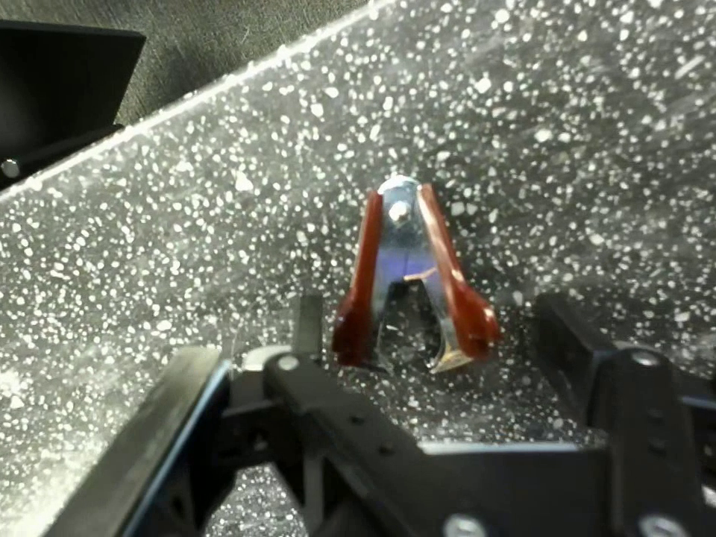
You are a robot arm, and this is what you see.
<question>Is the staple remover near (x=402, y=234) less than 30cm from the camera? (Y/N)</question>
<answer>Y</answer>
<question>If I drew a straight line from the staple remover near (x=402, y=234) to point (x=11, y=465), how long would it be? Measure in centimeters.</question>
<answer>18.4cm</answer>
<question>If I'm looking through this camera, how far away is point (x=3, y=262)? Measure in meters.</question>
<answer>0.187m</answer>
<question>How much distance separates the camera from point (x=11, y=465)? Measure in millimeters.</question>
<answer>216mm</answer>
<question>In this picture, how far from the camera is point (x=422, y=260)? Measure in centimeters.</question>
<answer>17.1cm</answer>
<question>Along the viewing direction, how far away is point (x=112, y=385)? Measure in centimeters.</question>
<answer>20.3cm</answer>
